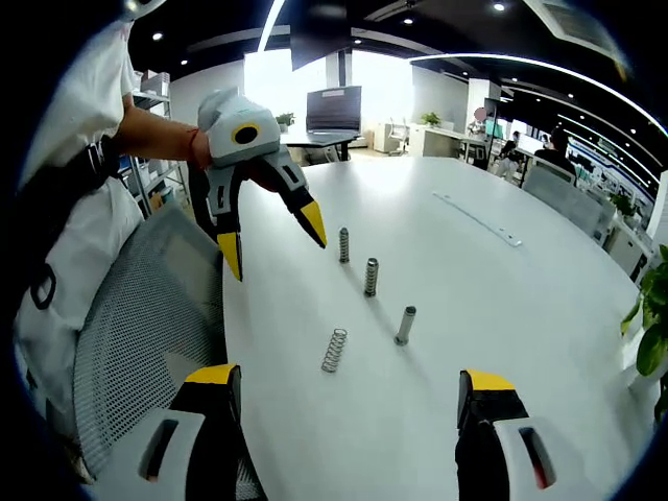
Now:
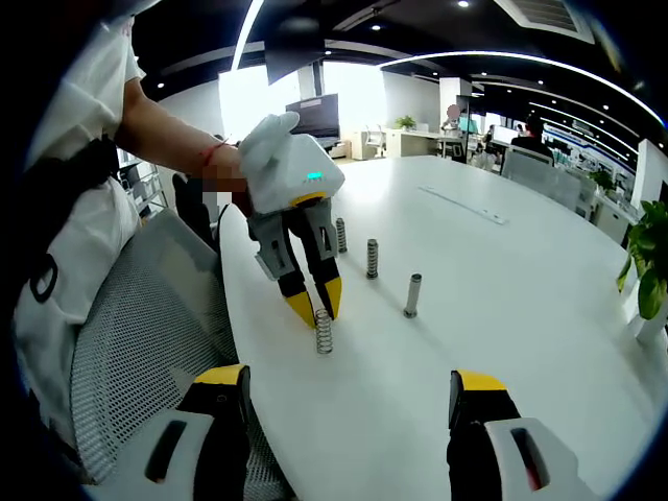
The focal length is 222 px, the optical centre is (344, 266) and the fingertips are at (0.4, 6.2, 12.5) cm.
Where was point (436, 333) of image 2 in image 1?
[426, 365]
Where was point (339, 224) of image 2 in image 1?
[343, 235]
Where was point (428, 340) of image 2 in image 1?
[417, 372]
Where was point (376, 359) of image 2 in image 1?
[361, 384]
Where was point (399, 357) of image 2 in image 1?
[384, 385]
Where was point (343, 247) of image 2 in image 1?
[345, 258]
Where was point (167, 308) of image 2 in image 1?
[167, 300]
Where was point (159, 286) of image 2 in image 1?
[159, 279]
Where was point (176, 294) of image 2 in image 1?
[177, 285]
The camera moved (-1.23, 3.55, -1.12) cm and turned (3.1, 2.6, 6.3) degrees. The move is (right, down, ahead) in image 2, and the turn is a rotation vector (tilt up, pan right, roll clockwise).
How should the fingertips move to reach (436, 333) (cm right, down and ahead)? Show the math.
Match in image 1: (426, 365)
Lens distortion: too large to triangulate
Depth: about 22.6 cm
Right of the camera: about 10.4 cm
Down from the camera: about 7.5 cm
Offset = (right, down, depth) - fingertips = (10.4, 7.5, 22.6) - (0.4, 6.2, 12.5) = (10.0, 1.3, 10.1) cm
Between the fingers? no
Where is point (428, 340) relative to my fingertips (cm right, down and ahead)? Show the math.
Match in image 1: (417, 372)
Lens distortion: too large to triangulate
Depth: about 22.0 cm
Right of the camera: about 9.1 cm
Down from the camera: about 8.1 cm
Offset = (right, down, depth) - fingertips = (9.1, 8.1, 22.0) - (0.4, 6.2, 12.5) = (8.7, 1.9, 9.5) cm
Between the fingers? no
